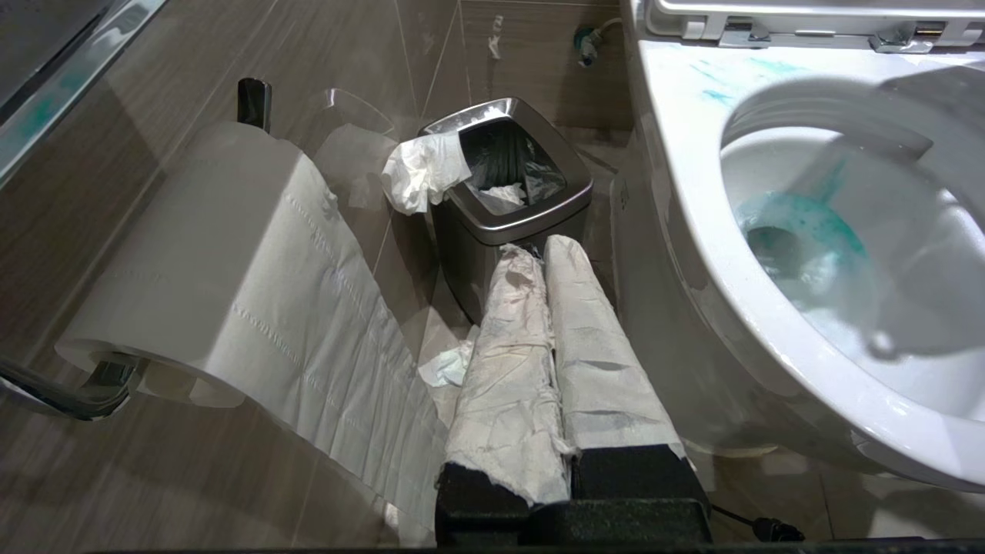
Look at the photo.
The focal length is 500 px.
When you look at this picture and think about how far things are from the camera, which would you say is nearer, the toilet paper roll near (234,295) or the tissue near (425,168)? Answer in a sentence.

Weighing the toilet paper roll near (234,295) against the tissue near (425,168) for camera distance, the nearer is the toilet paper roll.

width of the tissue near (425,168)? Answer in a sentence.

The breadth of the tissue near (425,168) is about 4.1 inches.

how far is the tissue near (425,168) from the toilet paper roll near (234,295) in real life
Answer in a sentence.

The distance from the toilet paper roll near (234,295) to the tissue near (425,168) is 18.7 inches.

